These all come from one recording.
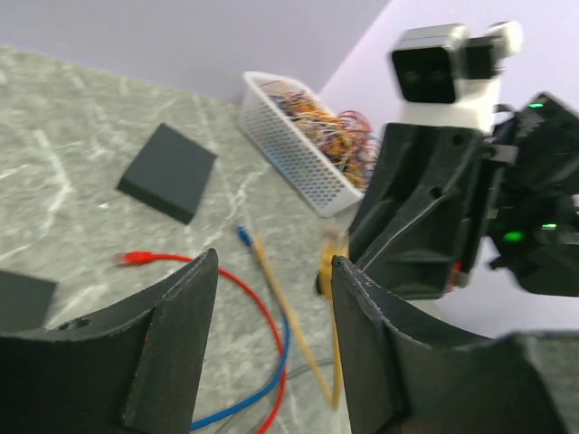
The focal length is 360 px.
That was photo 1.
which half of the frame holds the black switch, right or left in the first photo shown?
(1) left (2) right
1
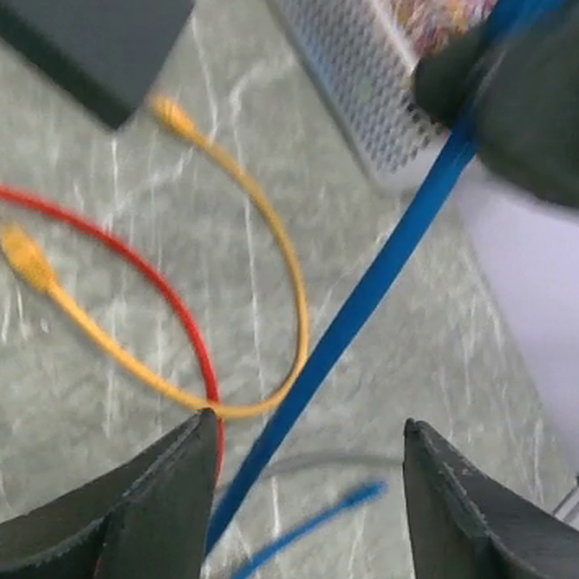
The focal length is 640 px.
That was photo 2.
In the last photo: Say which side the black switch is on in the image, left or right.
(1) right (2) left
2
